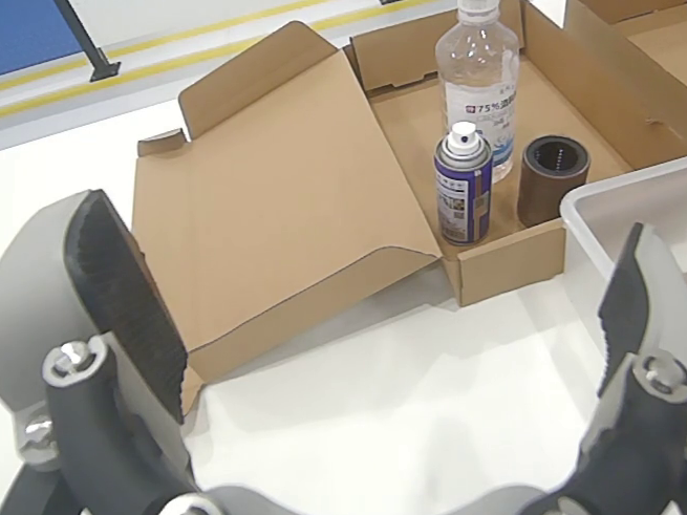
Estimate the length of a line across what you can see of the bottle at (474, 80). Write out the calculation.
Actual size ≈ 6.0 cm
Edges: (441, 80), (516, 80)
Size in the image = 516 - 441 = 75 px
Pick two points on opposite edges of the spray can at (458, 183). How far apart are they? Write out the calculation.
Actual size ≈ 4.3 cm
Edges: (436, 183), (492, 183)
Size in the image = 492 - 436 = 56 px
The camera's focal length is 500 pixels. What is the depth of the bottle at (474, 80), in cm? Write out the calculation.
Distance = focal length * actual size / size in the image = 500 * 6.0 / 75 = 40.0 cm
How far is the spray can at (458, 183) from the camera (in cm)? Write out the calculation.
Distance = focal length * actual size / size in the image = 500 * 4.3 / 56 = 38.4 cm
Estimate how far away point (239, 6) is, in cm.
248.9
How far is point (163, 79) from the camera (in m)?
2.313
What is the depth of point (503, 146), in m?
0.443
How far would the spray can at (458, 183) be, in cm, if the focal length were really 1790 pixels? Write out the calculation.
Distance = focal length * actual size / size in the image = 1790 * 4.3 / 56 = 137.4 cm
